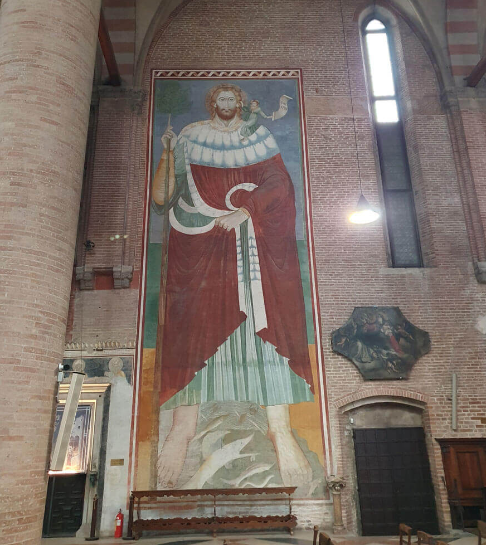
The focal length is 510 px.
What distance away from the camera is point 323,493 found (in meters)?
8.77

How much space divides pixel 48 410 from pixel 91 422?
9.65 ft

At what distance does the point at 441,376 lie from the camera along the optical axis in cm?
958

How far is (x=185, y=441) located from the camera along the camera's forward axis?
9.00m

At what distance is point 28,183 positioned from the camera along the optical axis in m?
6.75

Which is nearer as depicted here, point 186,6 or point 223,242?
point 223,242

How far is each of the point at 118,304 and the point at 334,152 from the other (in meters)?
5.71

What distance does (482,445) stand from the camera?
9139 millimetres

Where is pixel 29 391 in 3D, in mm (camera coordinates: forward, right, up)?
(6155, -2580, -1437)

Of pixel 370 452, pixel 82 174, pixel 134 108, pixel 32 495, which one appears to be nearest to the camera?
pixel 32 495

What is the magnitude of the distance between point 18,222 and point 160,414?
4384 millimetres

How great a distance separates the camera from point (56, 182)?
7.05 meters

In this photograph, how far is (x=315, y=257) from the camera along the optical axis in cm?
1041

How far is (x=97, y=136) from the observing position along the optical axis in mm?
11167

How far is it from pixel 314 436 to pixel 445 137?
7274 mm

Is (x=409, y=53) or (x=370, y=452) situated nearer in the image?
(x=370, y=452)

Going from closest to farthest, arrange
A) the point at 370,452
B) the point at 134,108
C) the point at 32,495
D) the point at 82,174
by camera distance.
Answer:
the point at 32,495 → the point at 82,174 → the point at 370,452 → the point at 134,108

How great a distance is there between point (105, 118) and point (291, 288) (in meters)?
5.62

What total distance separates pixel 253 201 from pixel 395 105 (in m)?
4.38

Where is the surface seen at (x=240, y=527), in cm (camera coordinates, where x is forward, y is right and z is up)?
(832, -4, -418)

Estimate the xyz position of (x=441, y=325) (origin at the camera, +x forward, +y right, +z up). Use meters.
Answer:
(9.94, 3.89, -1.03)

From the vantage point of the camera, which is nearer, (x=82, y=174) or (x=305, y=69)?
(x=82, y=174)

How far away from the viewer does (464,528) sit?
8624mm
